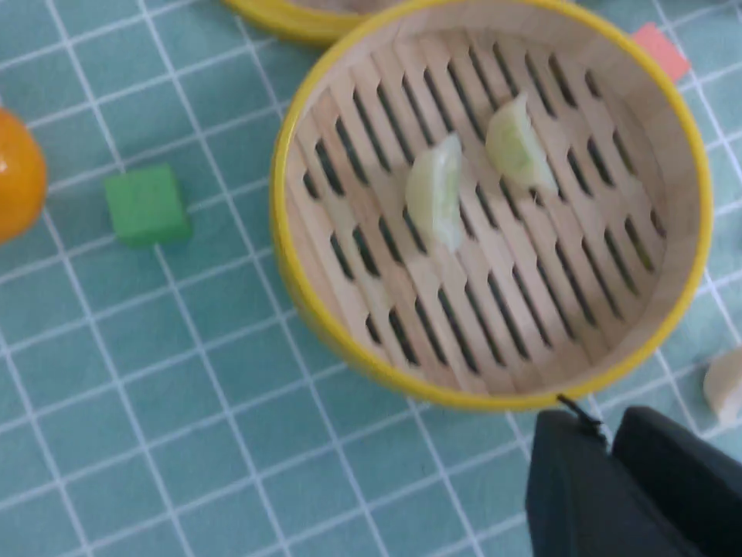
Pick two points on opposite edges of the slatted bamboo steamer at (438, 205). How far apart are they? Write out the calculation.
Real size ≈ 21.4 cm
Opposite edges: (270, 205), (713, 205)
Size in the image = 713 − 270 = 443 px
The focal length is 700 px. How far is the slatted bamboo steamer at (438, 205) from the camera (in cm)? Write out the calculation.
Depth = focal length × real size ÷ size in the image = 700 × 21.4 ÷ 443 = 33.8 cm
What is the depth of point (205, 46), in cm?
39.3
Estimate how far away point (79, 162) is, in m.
0.38
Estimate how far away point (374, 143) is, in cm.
37.2
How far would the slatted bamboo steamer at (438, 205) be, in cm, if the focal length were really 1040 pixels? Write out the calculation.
Depth = focal length × real size ÷ size in the image = 1040 × 21.4 ÷ 443 = 50.2 cm
